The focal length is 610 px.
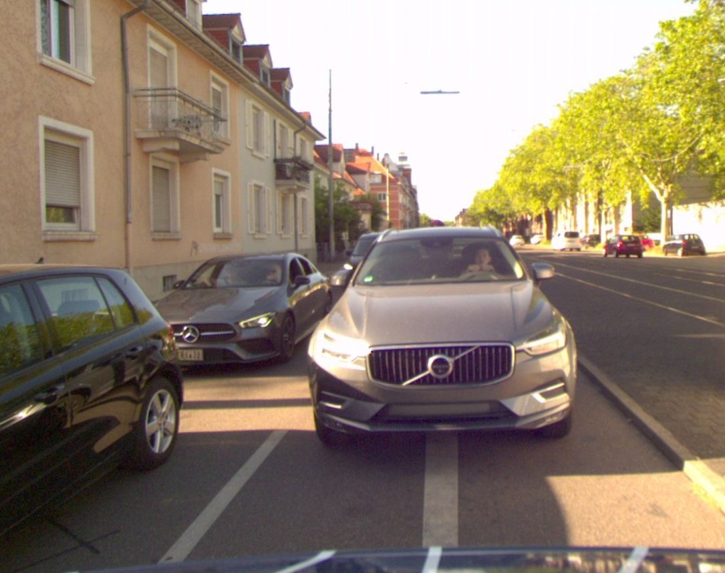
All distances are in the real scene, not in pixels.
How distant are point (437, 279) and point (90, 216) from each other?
9.01 m

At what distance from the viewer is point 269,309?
314 inches

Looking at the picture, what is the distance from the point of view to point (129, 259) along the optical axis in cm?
1471

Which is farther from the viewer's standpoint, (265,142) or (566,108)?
(566,108)

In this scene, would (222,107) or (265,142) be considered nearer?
(222,107)

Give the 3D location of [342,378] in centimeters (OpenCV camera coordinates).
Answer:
(-10, 59, 404)

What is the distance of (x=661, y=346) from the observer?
25.4 feet

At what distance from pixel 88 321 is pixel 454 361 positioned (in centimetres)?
242

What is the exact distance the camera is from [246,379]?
7865mm

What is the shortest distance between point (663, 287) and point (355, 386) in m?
14.0

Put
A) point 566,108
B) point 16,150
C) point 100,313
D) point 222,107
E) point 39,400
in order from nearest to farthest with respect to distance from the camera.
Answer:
point 39,400, point 100,313, point 16,150, point 222,107, point 566,108

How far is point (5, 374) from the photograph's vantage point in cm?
340

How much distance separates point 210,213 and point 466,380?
16891 mm

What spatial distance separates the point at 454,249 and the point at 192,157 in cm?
1317

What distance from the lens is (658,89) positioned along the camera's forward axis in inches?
1206

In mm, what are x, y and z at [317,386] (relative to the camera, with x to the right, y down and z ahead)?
(-265, 644, 4115)

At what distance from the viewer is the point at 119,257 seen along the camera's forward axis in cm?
1448

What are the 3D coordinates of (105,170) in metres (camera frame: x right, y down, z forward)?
(-5.45, -2.57, 13.88)

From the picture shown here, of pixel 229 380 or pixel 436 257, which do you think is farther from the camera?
pixel 229 380

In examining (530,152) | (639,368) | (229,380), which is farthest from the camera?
(530,152)

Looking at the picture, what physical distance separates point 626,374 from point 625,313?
4992mm

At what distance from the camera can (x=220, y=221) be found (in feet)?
70.3

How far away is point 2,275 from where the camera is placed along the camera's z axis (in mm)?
10900
